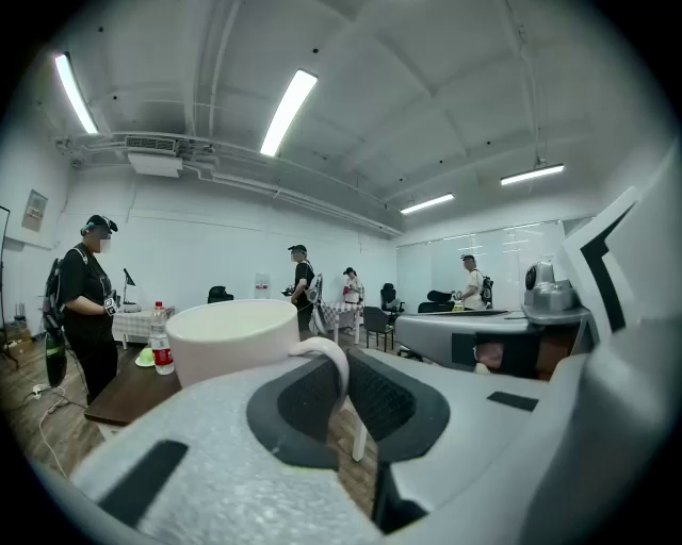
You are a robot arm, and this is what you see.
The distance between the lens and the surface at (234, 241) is 2.42 m.
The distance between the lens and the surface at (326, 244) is 3.58 m.
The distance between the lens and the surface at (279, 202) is 2.97 m.
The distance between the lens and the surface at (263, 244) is 2.73 m.
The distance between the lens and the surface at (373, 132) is 2.24 m.
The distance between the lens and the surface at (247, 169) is 2.27 m.
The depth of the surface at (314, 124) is 2.07 m.
